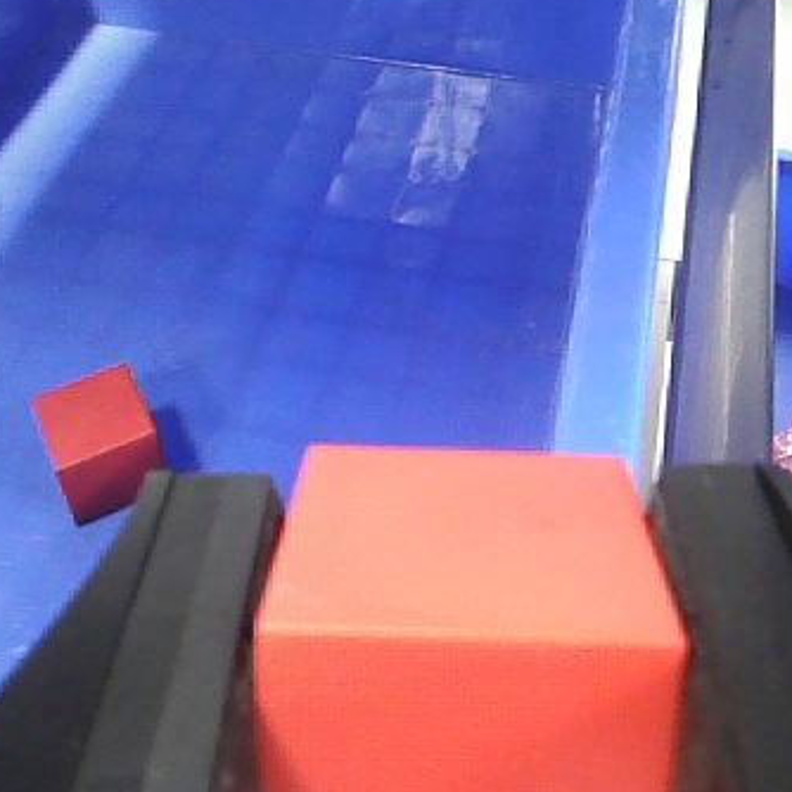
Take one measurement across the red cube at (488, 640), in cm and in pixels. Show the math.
Physical size ≈ 3.2 cm
Opposite edges: (257, 640), (686, 640)
Apparent size = 686 − 257 = 429 px
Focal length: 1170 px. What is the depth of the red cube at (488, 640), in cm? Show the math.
Distance from the camera = focal length × physical size ÷ apparent size = 1170 × 3.2 ÷ 429 = 8.7 cm
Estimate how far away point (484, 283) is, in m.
0.51
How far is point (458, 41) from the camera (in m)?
0.61
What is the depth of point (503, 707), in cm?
8.9
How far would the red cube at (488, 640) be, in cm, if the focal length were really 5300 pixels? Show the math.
Distance from the camera = focal length × physical size ÷ apparent size = 5300 × 3.2 ÷ 429 = 39.5 cm
